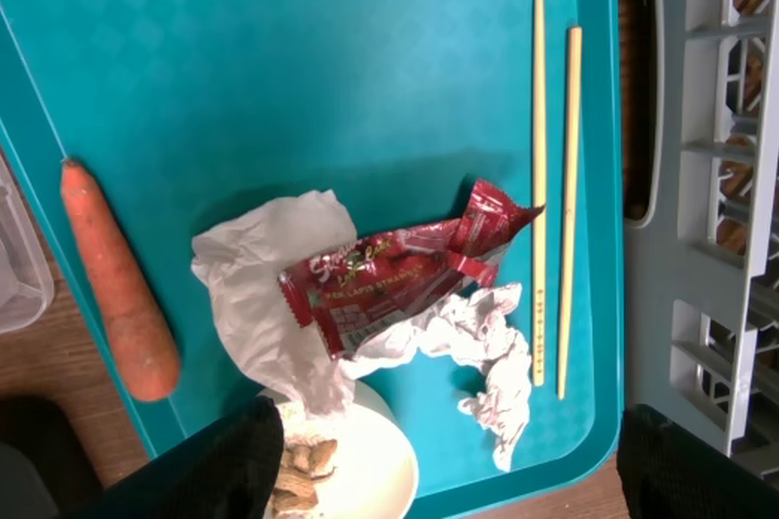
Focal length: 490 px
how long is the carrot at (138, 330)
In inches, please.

around 4.9 in

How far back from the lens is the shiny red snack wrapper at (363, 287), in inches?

Its depth is about 9.8 in.

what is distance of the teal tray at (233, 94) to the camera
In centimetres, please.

I'd say 24.0 cm.

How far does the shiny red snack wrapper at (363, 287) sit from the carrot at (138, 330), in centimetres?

Just about 11.7 cm.

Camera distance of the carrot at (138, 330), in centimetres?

Roughly 24.6 cm.

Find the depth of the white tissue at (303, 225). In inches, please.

10.1 in, roughly.

